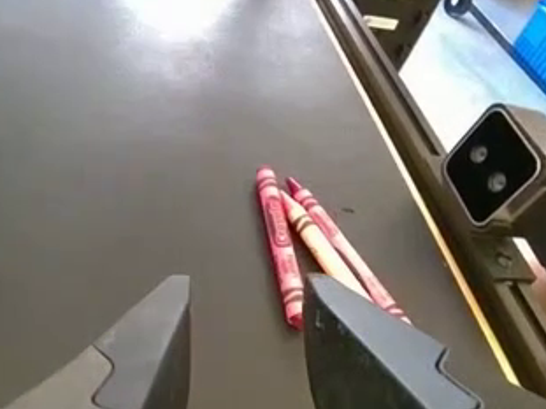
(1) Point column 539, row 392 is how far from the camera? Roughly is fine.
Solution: About 25 centimetres
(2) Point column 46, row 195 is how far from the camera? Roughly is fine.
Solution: About 23 centimetres
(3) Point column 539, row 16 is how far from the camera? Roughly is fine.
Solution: About 262 centimetres
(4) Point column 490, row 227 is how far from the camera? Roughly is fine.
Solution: About 28 centimetres
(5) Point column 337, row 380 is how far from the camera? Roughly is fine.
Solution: About 9 centimetres
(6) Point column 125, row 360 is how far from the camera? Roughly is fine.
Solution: About 7 centimetres
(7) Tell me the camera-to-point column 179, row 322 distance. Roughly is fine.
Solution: About 8 centimetres
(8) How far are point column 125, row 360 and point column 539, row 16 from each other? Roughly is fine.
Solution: About 291 centimetres
